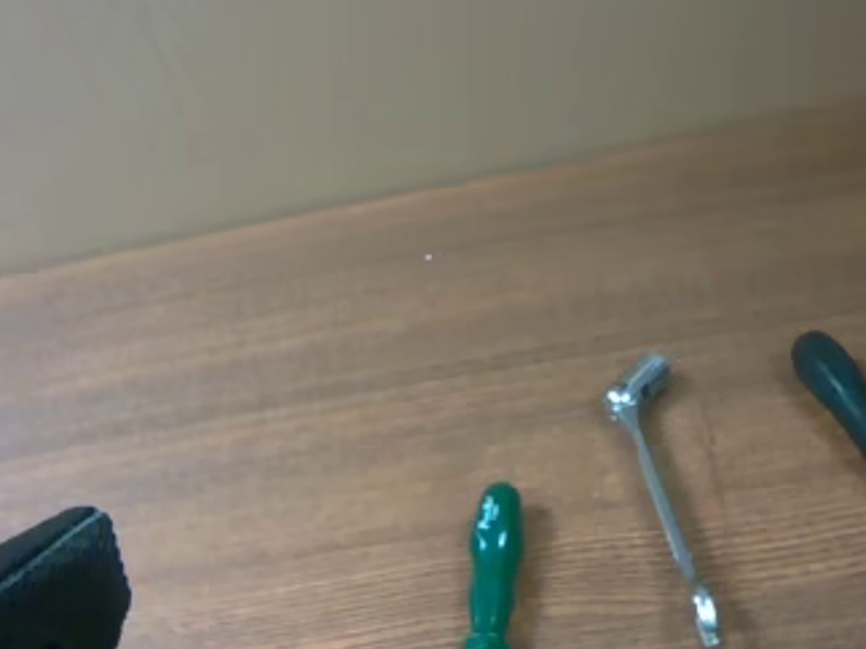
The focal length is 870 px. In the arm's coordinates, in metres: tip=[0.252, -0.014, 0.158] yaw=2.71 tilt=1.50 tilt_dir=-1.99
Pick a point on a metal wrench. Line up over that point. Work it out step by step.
Metal wrench: at (660, 489)
Where the gripper would land: below the picture
Error right in the picture ≈ 0.012 m
Error up in the picture ≈ 0.171 m
Picture right, in the arm's axes = (cos(yaw), sin(yaw)) = (cos(2.71), sin(2.71)) = (-0.908, 0.418)
Picture up, in the arm's axes = (-sin(yaw), cos(yaw)) = (-0.418, -0.908)
Move = error right × picture right + error up × picture up = 0.012 × (-0.908, 0.418) + 0.171 × (-0.418, -0.908) = (-0.082, -0.150) m
Target = tip + move = (0.252, -0.014) + (-0.082, -0.150) = (0.170, -0.164) m
Distance to move = √((-0.082)² + (-0.150)²) = 0.171 m
Lined up before the move (within 0.02 m)? 0.171 ≥ 0.02, so no
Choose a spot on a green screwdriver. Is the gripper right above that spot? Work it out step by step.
Green screwdriver: at (491, 569)
Where the gripper would land: below the picture
Error right in the picture ≈ -0.050 m
Error up in the picture ≈ 0.141 m
Picture right, in the arm's axes = (cos(yaw), sin(yaw)) = (cos(2.71), sin(2.71)) = (-0.908, 0.418)
Picture up, in the arm's axes = (-sin(yaw), cos(yaw)) = (-0.418, -0.908)
Move = error right × picture right + error up × picture up = -0.050 × (-0.908, 0.418) + 0.141 × (-0.418, -0.908) = (-0.014, -0.149) m
Target = tip + move = (0.252, -0.014) + (-0.014, -0.149) = (0.238, -0.163) m
Distance to move = √((-0.014)² + (-0.149)²) = 0.150 m
Lined up (within 0.02 m)? 0.150 ≥ 0.02, so no
